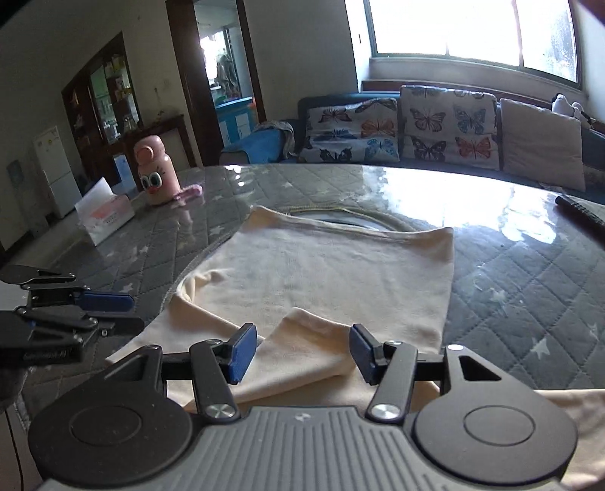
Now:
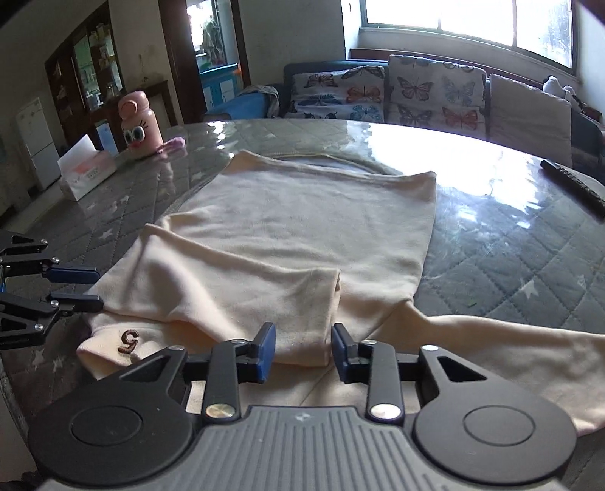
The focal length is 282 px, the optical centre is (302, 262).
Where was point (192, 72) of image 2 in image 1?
[208, 107]
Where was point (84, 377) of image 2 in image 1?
hidden
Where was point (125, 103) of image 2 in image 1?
[141, 149]
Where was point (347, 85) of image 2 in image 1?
[361, 119]
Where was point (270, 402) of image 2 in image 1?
hidden
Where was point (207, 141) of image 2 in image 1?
[224, 189]
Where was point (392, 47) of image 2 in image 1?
[403, 77]
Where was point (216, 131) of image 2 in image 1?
[233, 177]
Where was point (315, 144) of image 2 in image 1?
[332, 196]
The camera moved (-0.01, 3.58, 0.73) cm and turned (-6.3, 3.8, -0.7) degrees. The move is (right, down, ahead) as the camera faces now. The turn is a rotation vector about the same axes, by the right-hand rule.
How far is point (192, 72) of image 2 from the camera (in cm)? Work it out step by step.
Same point in image 1: (208, 107)
Lens distortion: too large to triangulate
Estimated depth ≈ 216.6 cm
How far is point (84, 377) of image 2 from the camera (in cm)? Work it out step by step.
Same point in image 1: hidden, so can't triangulate
Estimated depth ≈ 16.7 cm
